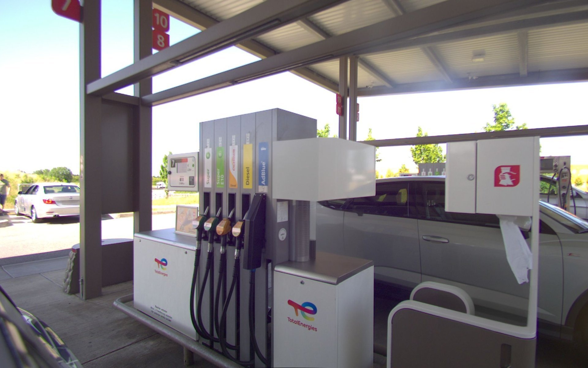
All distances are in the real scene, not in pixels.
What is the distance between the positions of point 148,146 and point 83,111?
3.00 ft

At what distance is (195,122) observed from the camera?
8.46 feet

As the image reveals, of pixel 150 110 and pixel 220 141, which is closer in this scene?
pixel 220 141

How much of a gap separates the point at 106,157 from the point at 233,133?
9.17 feet

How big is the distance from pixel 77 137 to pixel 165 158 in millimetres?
1858

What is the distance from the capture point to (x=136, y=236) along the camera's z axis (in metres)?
8.76

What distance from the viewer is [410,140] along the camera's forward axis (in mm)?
8176

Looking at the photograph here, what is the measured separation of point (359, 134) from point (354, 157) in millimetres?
143

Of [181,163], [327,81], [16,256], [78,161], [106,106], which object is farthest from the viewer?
[16,256]

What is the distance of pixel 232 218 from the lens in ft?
43.8

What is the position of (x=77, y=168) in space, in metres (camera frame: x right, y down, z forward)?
(-2.68, -0.18, 3.86)

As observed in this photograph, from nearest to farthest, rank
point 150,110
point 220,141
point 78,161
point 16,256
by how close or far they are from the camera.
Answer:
point 220,141, point 78,161, point 150,110, point 16,256

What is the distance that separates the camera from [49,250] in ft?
22.6

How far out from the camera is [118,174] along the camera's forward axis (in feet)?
14.3

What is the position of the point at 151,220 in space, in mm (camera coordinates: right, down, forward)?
(-2045, 538, 4513)

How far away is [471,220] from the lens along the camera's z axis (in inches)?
110

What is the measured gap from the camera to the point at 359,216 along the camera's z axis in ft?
11.0

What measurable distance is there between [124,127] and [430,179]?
4123mm

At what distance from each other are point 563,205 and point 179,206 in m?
3.17

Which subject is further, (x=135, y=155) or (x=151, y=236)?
(x=151, y=236)

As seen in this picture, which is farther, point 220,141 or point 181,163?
point 181,163

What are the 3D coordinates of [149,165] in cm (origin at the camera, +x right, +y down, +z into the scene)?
(-209, -25, 455)

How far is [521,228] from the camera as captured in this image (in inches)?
94.9
